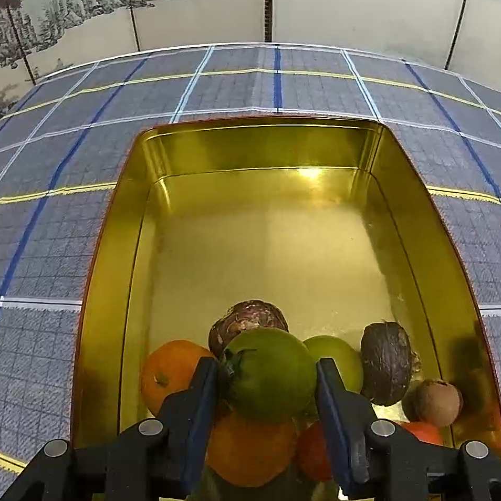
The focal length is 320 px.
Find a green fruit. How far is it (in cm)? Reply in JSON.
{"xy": [270, 374], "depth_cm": 10.1}
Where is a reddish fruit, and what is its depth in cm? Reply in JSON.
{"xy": [312, 452], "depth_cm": 11.7}
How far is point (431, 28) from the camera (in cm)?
55.1
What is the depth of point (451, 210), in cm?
22.3
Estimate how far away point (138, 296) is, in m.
0.181
